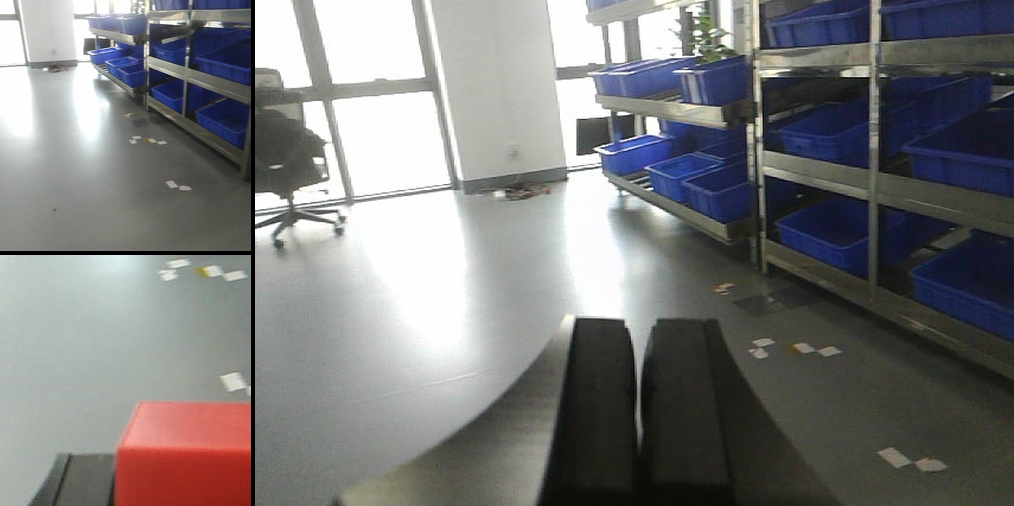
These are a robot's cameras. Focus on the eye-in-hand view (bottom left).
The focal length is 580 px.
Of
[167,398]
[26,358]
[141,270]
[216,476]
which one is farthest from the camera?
[141,270]

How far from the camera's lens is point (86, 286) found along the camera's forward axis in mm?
1990

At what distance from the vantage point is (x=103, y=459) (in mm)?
109

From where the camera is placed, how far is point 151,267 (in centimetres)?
203.6

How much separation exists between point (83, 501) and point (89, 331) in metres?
1.716

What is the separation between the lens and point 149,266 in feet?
6.708

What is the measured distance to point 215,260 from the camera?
2032 mm

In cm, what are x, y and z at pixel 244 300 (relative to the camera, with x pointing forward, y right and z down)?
(183.7, 38.3, -26.0)

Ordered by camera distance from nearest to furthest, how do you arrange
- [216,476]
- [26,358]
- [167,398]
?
[216,476]
[167,398]
[26,358]

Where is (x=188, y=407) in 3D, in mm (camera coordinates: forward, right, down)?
(112, 12, 5)

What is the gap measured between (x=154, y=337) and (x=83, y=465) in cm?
164.5

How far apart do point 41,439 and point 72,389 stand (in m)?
0.183

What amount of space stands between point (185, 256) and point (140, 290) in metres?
0.257

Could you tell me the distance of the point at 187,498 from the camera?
9.5 cm

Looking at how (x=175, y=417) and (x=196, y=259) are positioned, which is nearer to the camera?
(x=175, y=417)

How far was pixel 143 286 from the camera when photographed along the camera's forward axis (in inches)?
76.97

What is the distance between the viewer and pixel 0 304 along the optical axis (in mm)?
1957

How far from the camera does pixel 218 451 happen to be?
93mm

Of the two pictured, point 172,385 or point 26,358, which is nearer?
point 172,385

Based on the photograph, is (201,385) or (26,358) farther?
(26,358)

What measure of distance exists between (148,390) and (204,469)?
1.488m

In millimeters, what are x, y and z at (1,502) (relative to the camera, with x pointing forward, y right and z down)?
(1371, -268, 269)
